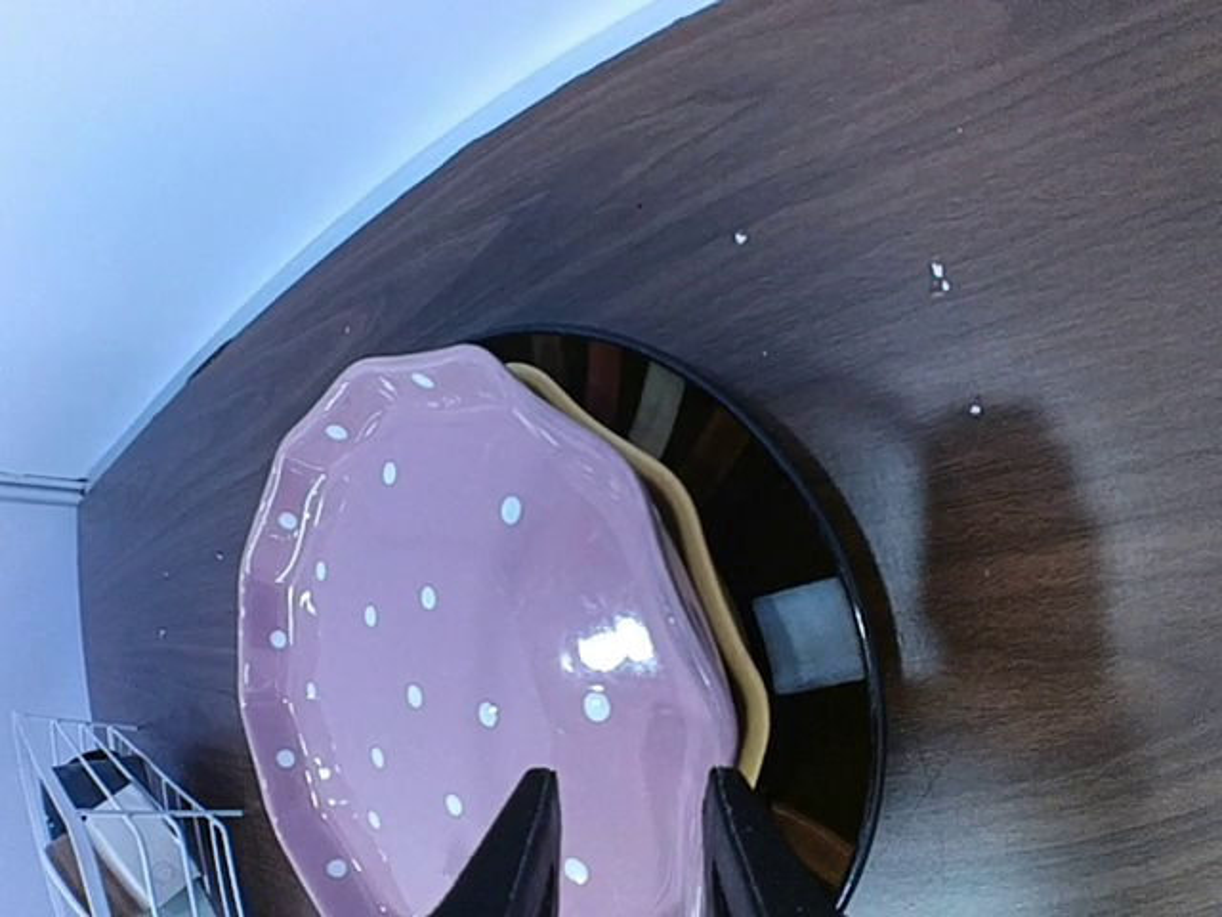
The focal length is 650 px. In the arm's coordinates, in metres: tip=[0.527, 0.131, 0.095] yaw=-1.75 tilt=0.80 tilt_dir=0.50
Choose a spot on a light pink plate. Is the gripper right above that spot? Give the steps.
Light pink plate: at (472, 612)
Where the gripper would land: (703, 760)
Error right in the picture ~ -0.064 m
Error up in the picture ~ 0.027 m
Picture right, in the arm's axes = (cos(yaw), sin(yaw)) = (cos(-1.75), sin(-1.75)) = (-0.178, -0.984)
Picture up, in the arm's axes = (-sin(yaw), cos(yaw)) = (0.984, -0.178)
Move = error right * picture right + error up * picture up = -0.064 * (-0.178, -0.984) + 0.027 * (0.984, -0.178) = (0.038, 0.058) m
Target = tip + move = (0.527, 0.131) + (0.038, 0.058) = (0.565, 0.189) m
Length of the move = sqrt(0.038**2 + 0.058**2) = 0.069 m
Lined up (within 0.02 m)? 0.069 >= 0.02, so no
